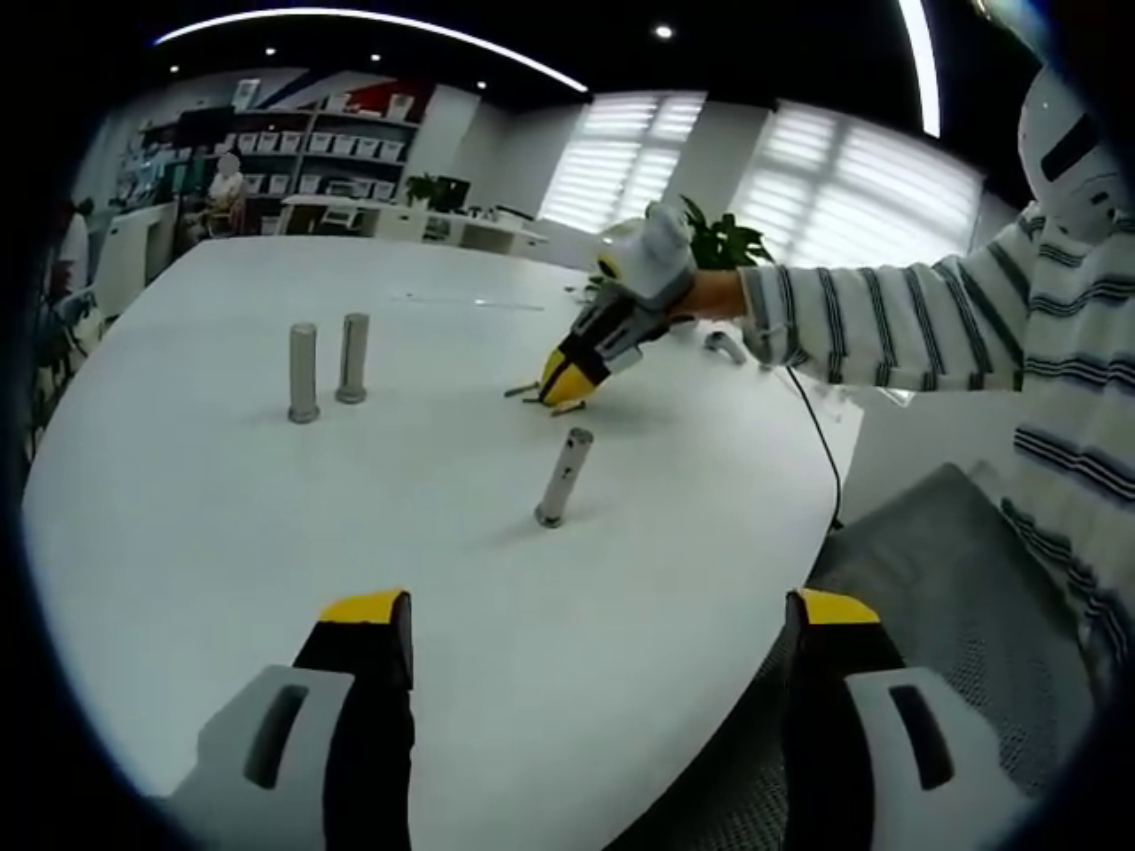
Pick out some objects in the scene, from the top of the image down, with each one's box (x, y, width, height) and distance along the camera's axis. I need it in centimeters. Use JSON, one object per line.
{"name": "white window blind", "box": [539, 92, 165, 140], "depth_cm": 294.5}
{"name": "green potted plant", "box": [406, 174, 32, 35], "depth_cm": 256.4}
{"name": "white desk", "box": [278, 195, 270, 60], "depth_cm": 326.6}
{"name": "green potted plant", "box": [681, 195, 92, 74], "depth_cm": 82.6}
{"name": "gray chair", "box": [312, 206, 50, 30], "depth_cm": 308.3}
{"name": "gray metal cylinder", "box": [335, 314, 34, 90], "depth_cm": 23.8}
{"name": "gray metal cylinder", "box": [289, 323, 30, 101], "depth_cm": 20.0}
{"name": "gray metal cylinder", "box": [534, 427, 60, 101], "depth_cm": 19.4}

